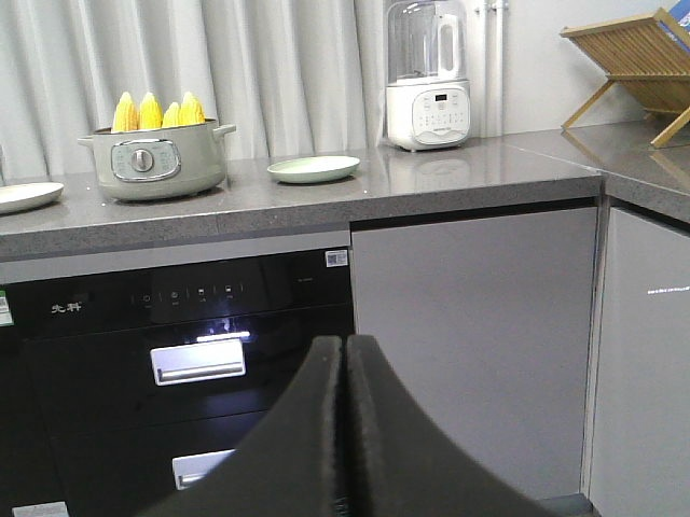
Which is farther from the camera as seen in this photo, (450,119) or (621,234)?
(450,119)

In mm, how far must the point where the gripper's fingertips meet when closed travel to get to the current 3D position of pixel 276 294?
880

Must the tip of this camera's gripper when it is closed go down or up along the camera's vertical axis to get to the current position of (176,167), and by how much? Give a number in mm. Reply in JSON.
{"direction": "up", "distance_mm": 172}

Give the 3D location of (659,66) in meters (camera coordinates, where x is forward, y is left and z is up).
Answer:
(1.233, -0.717, 0.408)

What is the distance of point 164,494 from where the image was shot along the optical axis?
3.602 ft

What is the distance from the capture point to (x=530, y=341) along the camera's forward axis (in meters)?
1.07

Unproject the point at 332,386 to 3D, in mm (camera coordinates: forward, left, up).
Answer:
(93, 2, -25)

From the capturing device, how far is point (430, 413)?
1.10 meters

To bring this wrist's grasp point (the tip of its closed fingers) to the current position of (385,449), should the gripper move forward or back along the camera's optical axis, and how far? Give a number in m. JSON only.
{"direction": "back", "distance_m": 0.046}

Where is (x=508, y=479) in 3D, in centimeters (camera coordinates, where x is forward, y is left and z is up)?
(118.2, -35.5, -51.7)

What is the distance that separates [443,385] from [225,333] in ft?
1.46

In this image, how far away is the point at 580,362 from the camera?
1.10m

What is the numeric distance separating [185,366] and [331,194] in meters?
0.42

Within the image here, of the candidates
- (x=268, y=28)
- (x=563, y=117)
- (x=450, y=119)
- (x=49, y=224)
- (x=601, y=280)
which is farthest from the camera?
(x=563, y=117)

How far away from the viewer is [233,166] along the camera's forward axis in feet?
4.63

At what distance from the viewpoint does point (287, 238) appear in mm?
954

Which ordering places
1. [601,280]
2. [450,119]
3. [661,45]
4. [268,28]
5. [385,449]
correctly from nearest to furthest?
[385,449], [601,280], [661,45], [450,119], [268,28]

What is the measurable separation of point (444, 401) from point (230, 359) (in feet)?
1.44

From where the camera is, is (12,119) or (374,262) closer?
(374,262)

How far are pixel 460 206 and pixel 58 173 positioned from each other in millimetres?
1146

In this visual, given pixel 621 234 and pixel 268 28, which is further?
pixel 268 28

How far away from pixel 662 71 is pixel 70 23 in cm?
146.3

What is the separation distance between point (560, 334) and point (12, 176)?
145.4cm

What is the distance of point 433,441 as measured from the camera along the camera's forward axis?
7.7cm

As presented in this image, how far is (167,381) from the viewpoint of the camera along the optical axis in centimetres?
101.8

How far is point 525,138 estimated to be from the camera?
4.797 feet

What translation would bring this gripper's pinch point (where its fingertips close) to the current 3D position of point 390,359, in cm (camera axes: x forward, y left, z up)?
(93.1, -8.8, -19.7)
